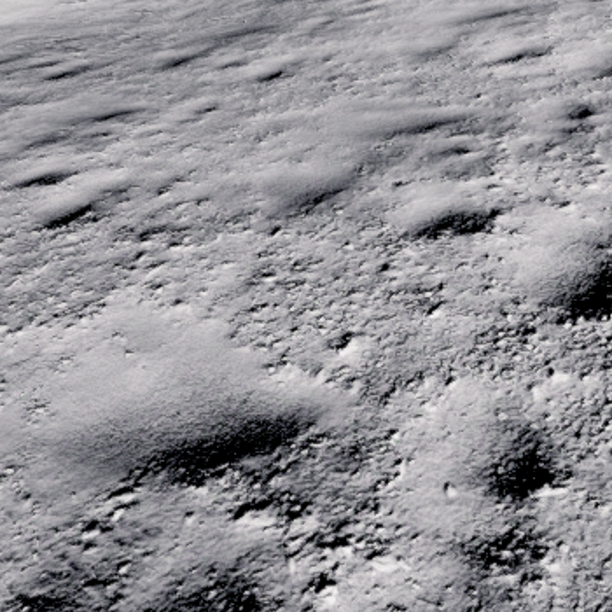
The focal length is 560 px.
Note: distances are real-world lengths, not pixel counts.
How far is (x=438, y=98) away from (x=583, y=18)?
10.1ft

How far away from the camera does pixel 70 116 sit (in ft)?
23.8

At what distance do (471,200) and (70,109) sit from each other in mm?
5914

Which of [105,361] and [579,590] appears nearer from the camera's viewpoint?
[579,590]

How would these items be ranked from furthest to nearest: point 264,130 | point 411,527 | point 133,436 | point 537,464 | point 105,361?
point 264,130
point 105,361
point 133,436
point 537,464
point 411,527

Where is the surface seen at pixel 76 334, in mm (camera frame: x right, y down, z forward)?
(-1478, 182, 3460)

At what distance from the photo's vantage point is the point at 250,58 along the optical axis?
28.3 feet

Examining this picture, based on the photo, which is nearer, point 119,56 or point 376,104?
point 376,104

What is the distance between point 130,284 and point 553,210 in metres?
3.03

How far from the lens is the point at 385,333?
3263 millimetres

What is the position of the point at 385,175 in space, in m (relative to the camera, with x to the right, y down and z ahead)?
(0.66, -1.11, 4.81)

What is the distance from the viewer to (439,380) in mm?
2959

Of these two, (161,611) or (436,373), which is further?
(436,373)

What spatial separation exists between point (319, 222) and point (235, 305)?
1093mm

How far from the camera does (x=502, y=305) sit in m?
3.37

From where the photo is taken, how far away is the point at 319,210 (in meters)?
4.43

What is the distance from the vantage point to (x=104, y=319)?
11.7 feet

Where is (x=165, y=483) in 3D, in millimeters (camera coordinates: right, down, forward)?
(-663, 823, 2579)

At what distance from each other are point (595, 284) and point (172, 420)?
256 centimetres

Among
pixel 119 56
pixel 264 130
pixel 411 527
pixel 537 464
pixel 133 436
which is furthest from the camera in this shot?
pixel 119 56

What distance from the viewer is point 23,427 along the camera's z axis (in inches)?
114

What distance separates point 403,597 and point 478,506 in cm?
51

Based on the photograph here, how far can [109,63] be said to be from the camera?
953 cm
